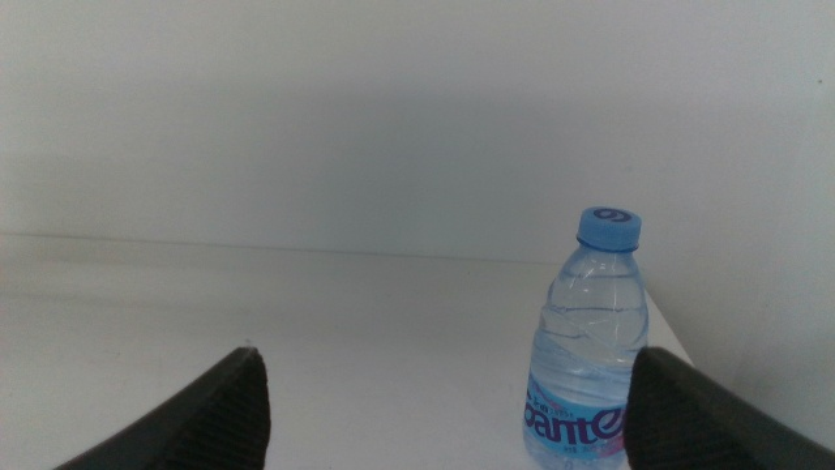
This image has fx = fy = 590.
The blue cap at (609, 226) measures 29 millimetres across.
